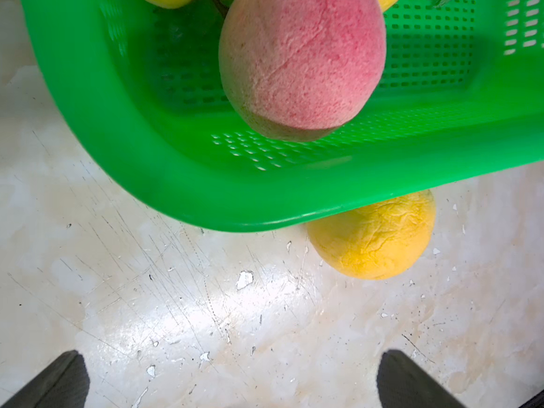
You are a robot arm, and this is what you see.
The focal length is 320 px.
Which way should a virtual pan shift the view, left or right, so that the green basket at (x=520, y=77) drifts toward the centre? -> Right
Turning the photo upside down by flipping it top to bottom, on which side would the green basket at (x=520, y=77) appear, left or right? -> Right
